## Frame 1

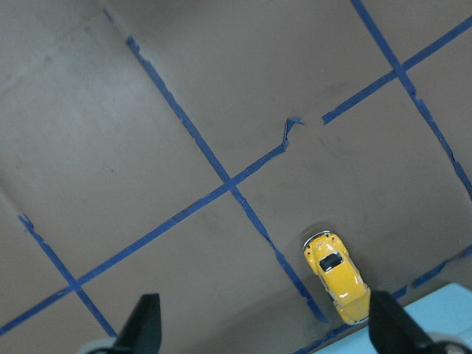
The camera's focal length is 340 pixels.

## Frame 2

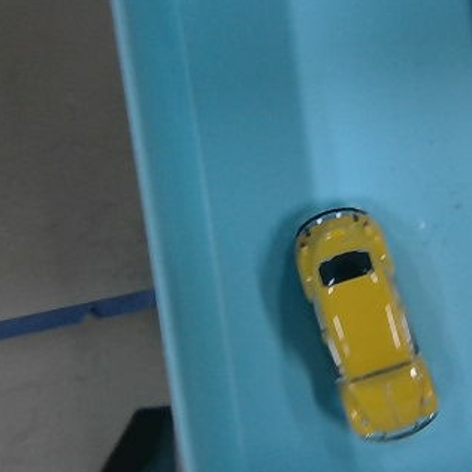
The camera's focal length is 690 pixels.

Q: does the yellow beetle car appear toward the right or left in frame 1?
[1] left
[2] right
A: 2
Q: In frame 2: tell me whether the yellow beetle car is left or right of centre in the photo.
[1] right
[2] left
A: 1
